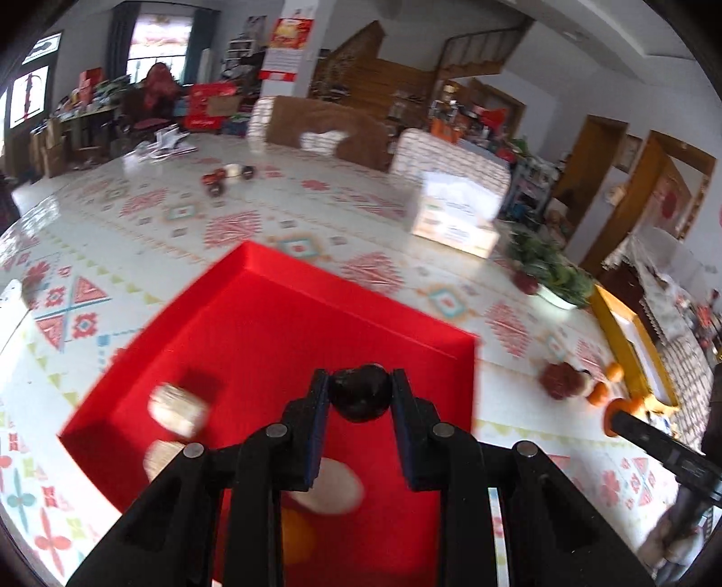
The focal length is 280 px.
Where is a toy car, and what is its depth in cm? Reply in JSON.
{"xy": [216, 180], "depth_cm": 37.3}
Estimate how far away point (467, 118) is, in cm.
236.3
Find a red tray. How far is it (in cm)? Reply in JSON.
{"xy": [280, 325], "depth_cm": 22.7}
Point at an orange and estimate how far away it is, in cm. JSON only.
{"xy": [296, 537], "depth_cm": 9.7}
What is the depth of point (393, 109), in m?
2.785
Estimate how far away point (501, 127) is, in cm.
237.2
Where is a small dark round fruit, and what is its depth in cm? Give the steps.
Position in the image: (361, 395)
Edge pixels: (356, 367), (367, 421)
Span in the image = sqrt((367 - 356)^2 + (421 - 367)^2) = 55 px
Real span ≈ 2.3 cm
Depth = focal length * real span / span in the image = 280 * 2.3 / 55 = 11.7 cm
